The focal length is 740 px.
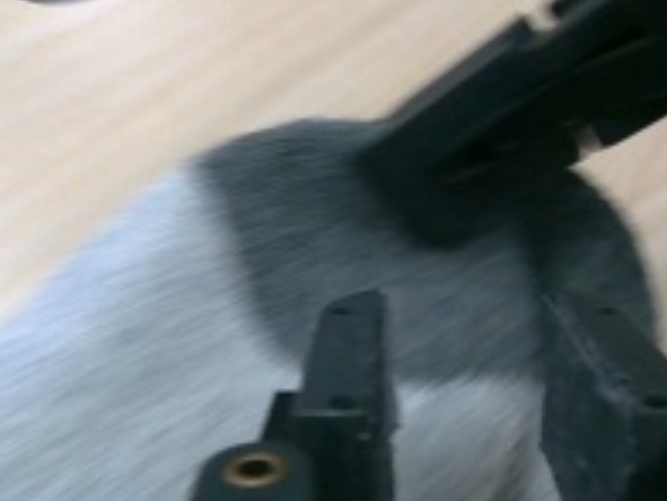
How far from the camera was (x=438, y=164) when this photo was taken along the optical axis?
0.432ft

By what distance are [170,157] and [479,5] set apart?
0.151 metres

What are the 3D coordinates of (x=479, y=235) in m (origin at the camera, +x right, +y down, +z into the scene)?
(0.029, -0.003, 0.142)

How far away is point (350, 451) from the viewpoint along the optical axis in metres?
0.075

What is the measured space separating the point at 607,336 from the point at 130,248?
0.092 meters

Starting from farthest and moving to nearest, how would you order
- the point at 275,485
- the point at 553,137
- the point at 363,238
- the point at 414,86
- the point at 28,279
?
the point at 414,86, the point at 28,279, the point at 363,238, the point at 553,137, the point at 275,485

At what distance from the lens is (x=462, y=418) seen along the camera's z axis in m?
0.133

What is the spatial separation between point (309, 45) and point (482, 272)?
0.189m

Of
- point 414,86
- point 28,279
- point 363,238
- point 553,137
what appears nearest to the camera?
point 553,137

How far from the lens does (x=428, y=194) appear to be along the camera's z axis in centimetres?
13.3

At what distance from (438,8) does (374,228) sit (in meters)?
0.206

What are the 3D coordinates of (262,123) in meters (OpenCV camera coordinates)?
(-0.025, -0.046, 0.274)

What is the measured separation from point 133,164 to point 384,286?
150mm

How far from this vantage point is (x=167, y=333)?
0.451 feet

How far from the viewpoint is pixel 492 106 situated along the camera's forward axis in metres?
0.120

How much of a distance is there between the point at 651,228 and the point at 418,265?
0.130 metres

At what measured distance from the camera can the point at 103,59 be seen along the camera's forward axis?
303mm

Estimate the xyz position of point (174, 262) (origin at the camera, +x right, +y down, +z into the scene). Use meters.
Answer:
(-0.029, 0.002, 0.142)

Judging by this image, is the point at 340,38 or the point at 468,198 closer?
the point at 468,198

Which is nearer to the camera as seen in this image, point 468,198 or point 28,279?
point 468,198

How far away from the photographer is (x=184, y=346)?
0.449 feet

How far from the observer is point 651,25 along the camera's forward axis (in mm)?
94

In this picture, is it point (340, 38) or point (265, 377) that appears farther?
point (340, 38)
